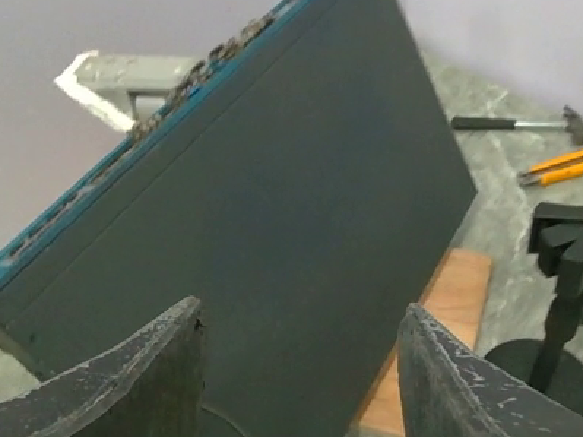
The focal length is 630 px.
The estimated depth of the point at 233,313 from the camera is 435 mm.
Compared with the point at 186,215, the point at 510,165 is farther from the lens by 350 mm.
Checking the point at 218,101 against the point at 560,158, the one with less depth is the point at 218,101.
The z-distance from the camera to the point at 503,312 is 617 mm.
